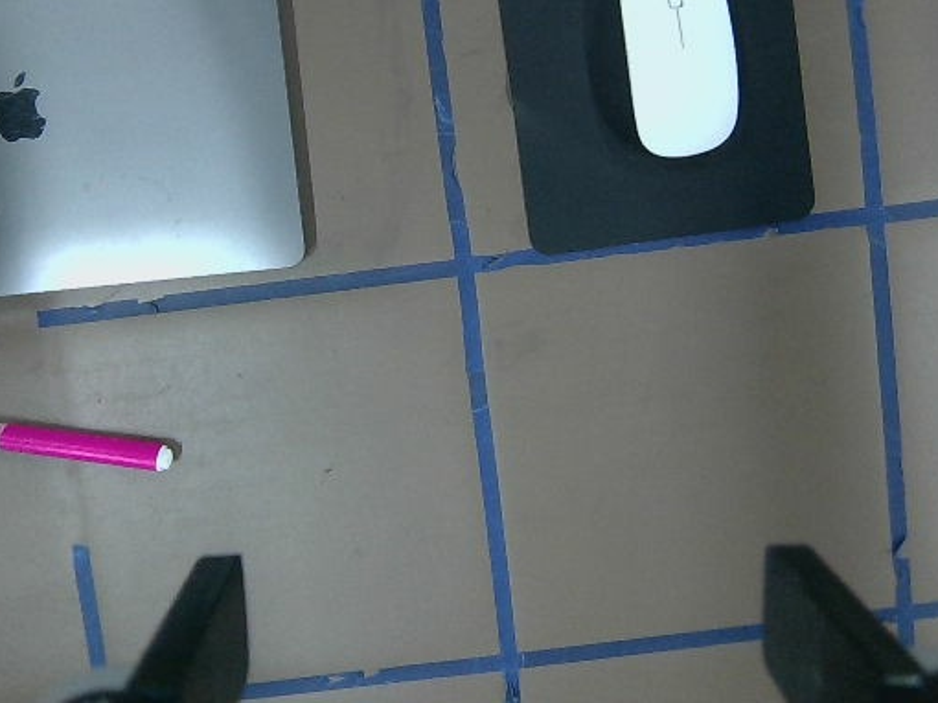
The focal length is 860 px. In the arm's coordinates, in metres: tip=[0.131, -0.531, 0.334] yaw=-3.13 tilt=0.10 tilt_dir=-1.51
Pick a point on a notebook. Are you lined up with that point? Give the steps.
Notebook: at (67, 100)
Where the gripper would land: (462, 353)
Error right in the image ≈ -0.221 m
Error up in the image ≈ 0.151 m
Image right, in the arm's axes = (cos(yaw), sin(yaw)) = (cos(-3.13), sin(-3.13)) = (-1.000, -0.012)
Image up, in the arm's axes = (-sin(yaw), cos(yaw)) = (0.012, -1.000)
Move = error right × image right + error up × image up = -0.221 × (-1.000, -0.012) + 0.151 × (0.012, -1.000) = (0.223, -0.148) m
Goal = tip + move = (0.131, -0.531) + (0.223, -0.148) = (0.354, -0.679) m
Distance to move = √(0.223² + (-0.148)²) = 0.268 m
Lined up (within 0.02 m)? 0.268 ≥ 0.02, so no
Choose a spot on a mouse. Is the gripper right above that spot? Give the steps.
Mouse: at (675, 13)
Where the gripper would land: (462, 353)
Error right in the image ≈ 0.119 m
Error up in the image ≈ 0.186 m
Image right, in the arm's axes = (cos(yaw), sin(yaw)) = (cos(-3.13), sin(-3.13)) = (-1.000, -0.012)
Image up, in the arm's axes = (-sin(yaw), cos(yaw)) = (0.012, -1.000)
Move = error right × image right + error up × image up = 0.119 × (-1.000, -0.012) + 0.186 × (0.012, -1.000) = (-0.117, -0.187) m
Goal = tip + move = (0.131, -0.531) + (-0.117, -0.187) = (0.014, -0.718) m
Distance to move = √((-0.117)² + (-0.187)²) = 0.221 m
Lined up (within 0.02 m)? 0.221 ≥ 0.02, so no
